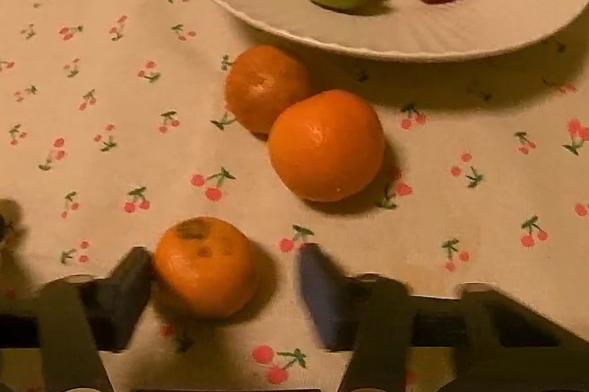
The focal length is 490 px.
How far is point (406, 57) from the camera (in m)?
0.160
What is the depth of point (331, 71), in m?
0.214
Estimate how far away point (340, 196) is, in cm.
16.3
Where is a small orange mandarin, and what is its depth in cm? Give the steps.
Position in the image: (205, 265)
Edges: (152, 259), (259, 275)
Apparent size = √((259 − 152)² + (275 − 259)²) = 108 px
Real size ≈ 3.5 cm
Distance = focal length × real size / apparent size = 490 × 3.5 / 108 = 15.9 cm
